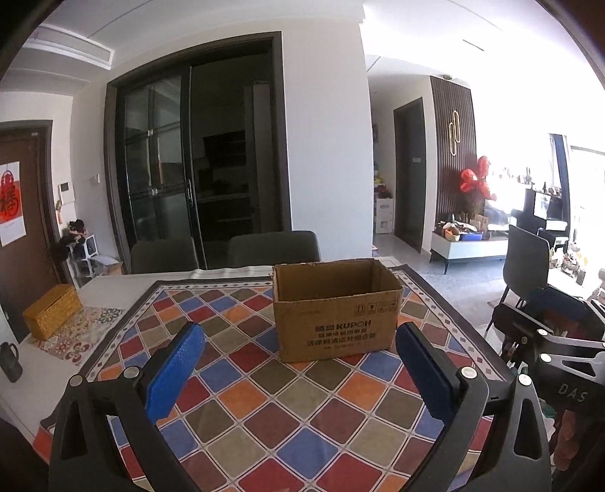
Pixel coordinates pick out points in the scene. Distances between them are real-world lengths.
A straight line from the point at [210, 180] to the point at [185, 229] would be 0.44 m long.
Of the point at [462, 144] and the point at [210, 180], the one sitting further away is the point at [462, 144].
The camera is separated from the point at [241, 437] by 0.27 m.
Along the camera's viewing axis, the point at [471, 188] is 2.09 m out.
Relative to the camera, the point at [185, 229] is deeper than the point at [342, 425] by 1.41 m.
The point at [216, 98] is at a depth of 1.43 m.
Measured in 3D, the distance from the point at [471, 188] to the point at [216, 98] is 2.79 m.
